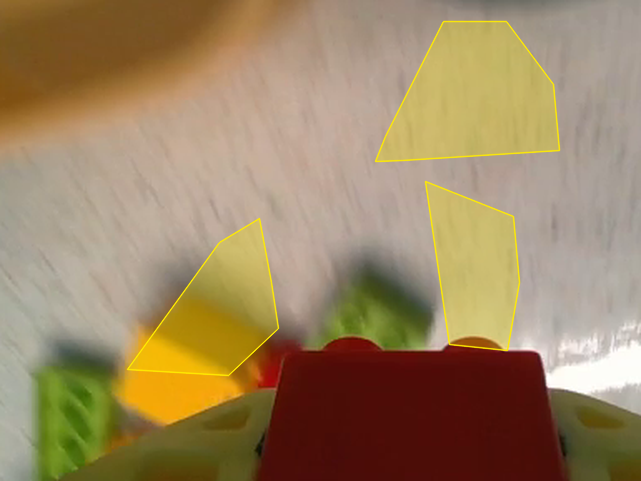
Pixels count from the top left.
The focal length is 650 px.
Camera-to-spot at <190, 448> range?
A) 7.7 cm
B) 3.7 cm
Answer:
A
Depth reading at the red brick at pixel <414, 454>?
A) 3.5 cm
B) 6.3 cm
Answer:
B
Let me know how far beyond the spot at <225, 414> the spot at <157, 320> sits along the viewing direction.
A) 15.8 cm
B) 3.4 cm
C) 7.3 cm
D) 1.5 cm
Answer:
A
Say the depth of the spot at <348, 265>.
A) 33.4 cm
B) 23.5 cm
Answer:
B
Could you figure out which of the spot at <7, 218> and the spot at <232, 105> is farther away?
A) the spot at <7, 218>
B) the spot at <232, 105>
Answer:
A
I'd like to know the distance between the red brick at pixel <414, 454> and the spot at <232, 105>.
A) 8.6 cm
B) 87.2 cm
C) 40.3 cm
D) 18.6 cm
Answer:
D
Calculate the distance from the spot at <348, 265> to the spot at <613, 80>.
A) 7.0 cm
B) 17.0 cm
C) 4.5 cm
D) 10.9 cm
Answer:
D
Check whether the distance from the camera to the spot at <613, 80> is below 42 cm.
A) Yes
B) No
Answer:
A
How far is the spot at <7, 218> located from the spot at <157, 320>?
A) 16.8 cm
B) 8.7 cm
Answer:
B
